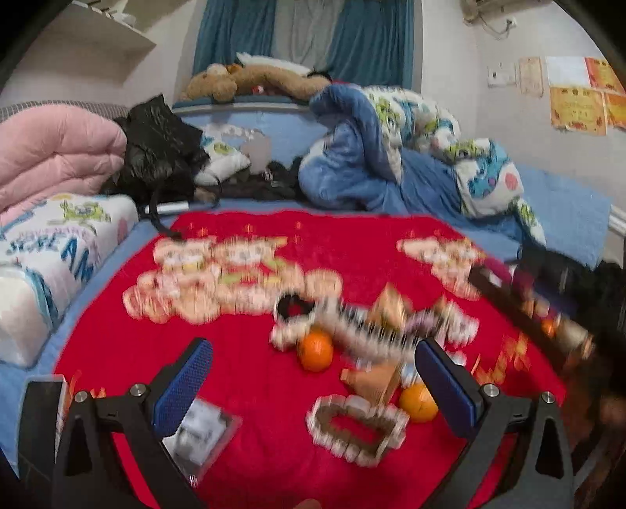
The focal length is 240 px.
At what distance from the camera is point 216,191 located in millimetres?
898

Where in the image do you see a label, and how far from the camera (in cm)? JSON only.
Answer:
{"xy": [202, 435], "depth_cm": 13.7}

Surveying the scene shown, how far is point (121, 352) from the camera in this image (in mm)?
188

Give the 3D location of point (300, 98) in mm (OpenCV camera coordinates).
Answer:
(-68, -889, 1034)

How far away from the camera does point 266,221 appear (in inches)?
25.04

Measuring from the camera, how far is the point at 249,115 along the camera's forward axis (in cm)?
108.3

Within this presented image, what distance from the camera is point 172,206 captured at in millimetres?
725

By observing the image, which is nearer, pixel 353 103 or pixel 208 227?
pixel 208 227

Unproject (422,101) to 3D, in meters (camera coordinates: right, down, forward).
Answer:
(0.560, -0.846, 0.913)

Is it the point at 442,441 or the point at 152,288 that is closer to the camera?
the point at 442,441

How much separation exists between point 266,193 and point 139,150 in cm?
56.1

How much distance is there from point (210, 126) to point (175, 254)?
1.051 metres

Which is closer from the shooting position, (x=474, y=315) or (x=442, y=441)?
(x=442, y=441)

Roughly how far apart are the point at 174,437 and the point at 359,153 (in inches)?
36.97

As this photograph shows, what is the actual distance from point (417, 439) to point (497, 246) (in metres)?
0.827

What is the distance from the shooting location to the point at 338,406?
0.589ft

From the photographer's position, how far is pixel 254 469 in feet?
0.411

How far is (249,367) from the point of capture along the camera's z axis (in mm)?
218
